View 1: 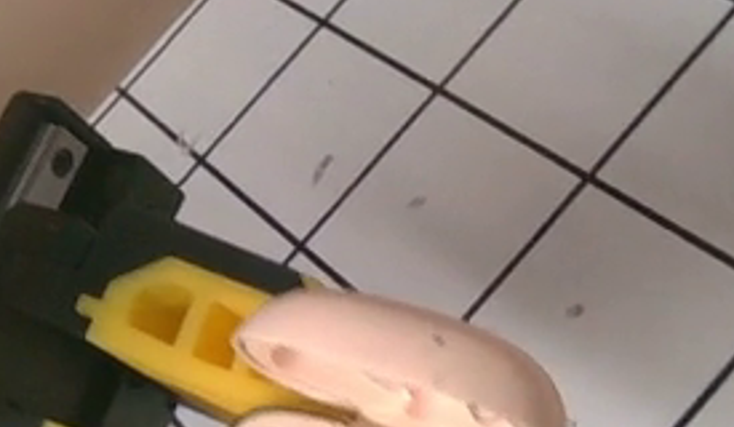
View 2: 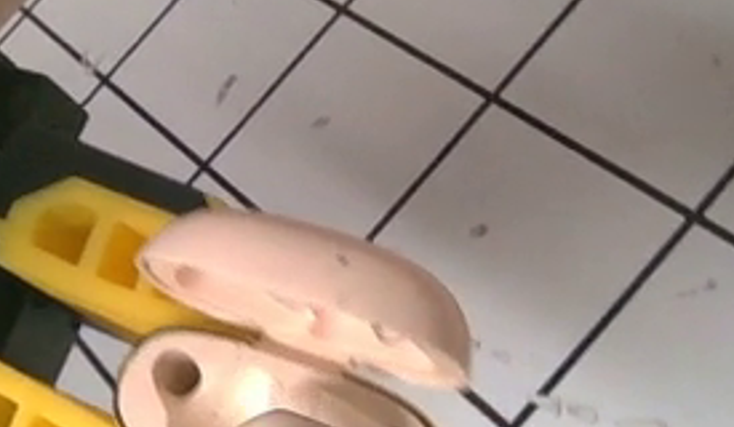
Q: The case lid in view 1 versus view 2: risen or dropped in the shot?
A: dropped
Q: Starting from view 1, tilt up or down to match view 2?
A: down
